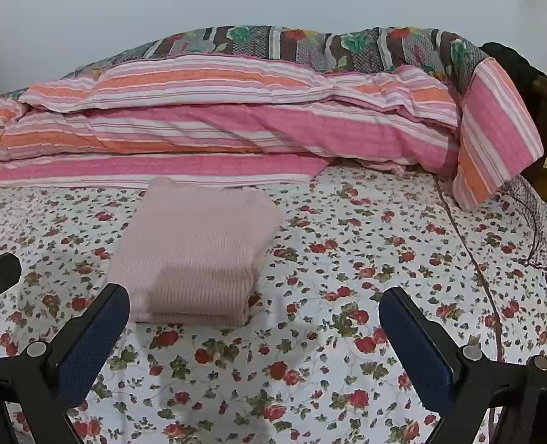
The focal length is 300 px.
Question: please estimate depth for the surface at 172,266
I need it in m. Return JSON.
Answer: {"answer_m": 0.311}

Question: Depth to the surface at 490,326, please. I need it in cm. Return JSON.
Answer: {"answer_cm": 28.0}

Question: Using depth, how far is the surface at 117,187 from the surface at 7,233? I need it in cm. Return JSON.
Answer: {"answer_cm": 25.8}

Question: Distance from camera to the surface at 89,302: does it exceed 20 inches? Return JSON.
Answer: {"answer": false}

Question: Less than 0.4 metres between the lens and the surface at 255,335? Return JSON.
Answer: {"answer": true}

